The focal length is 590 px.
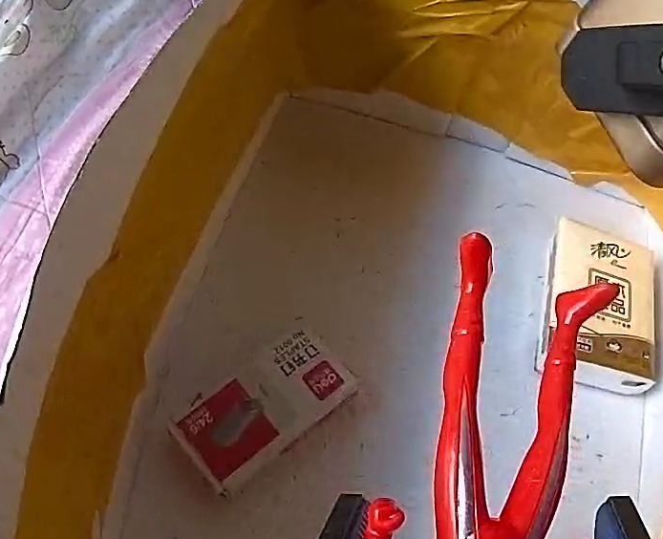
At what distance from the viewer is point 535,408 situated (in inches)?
9.60

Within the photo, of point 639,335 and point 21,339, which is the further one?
point 639,335

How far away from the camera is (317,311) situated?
0.257m

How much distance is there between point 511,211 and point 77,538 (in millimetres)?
247

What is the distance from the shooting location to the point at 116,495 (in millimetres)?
201

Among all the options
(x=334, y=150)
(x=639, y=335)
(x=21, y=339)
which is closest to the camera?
(x=21, y=339)

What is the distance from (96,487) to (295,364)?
9.1cm

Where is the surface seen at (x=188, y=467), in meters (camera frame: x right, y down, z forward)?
(-0.059, 0.075, 0.220)

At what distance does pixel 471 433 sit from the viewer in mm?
107

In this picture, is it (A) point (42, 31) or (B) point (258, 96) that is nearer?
(B) point (258, 96)

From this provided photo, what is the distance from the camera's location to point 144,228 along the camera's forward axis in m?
0.194

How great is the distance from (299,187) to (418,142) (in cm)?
6.9

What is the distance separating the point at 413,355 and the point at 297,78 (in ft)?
0.514

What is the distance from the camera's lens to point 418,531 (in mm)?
213

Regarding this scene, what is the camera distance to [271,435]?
21.4 centimetres

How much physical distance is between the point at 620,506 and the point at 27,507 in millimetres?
148

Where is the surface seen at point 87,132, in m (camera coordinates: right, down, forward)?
(-0.139, -0.078, 0.304)

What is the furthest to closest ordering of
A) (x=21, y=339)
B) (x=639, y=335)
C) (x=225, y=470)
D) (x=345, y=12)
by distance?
(x=345, y=12), (x=639, y=335), (x=225, y=470), (x=21, y=339)

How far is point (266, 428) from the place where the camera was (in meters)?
0.216

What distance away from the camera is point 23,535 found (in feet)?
0.440

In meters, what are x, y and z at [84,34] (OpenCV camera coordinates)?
(-0.160, -0.146, 0.323)

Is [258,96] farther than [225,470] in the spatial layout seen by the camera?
Yes

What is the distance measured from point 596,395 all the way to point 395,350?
96mm
